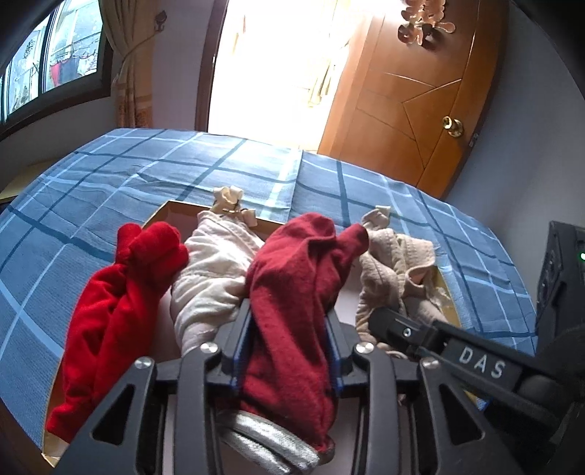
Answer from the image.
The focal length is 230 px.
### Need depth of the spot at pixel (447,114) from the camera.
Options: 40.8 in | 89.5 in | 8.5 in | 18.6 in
18.6 in

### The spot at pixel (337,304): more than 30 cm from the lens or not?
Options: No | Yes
No

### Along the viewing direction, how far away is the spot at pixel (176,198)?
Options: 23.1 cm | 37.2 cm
23.1 cm

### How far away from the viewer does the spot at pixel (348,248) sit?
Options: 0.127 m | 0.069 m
0.127 m

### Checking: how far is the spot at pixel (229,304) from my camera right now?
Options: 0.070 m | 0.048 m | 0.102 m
0.102 m

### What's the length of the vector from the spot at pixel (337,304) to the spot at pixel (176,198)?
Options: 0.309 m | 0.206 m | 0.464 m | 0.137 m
0.206 m

